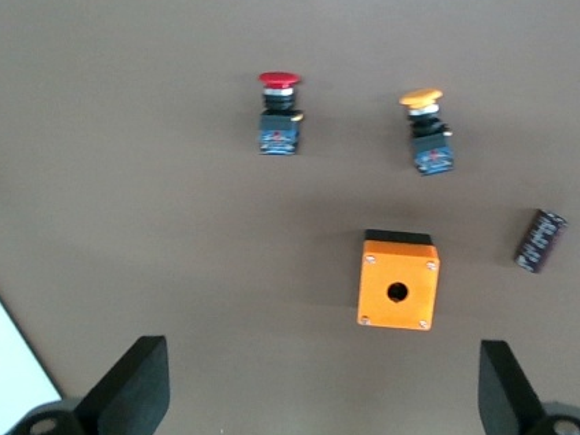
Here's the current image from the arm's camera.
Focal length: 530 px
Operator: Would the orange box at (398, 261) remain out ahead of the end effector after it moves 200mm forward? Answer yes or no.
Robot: yes
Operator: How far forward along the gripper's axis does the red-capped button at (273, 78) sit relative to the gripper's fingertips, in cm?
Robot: Looks like 35.6cm.
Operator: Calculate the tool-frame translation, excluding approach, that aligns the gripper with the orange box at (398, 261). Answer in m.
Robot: It's 0.047m right and 0.078m down in the gripper's frame.
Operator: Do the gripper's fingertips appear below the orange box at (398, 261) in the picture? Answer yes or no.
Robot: Yes.
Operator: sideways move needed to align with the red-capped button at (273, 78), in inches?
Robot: I'd say 2.8in left.
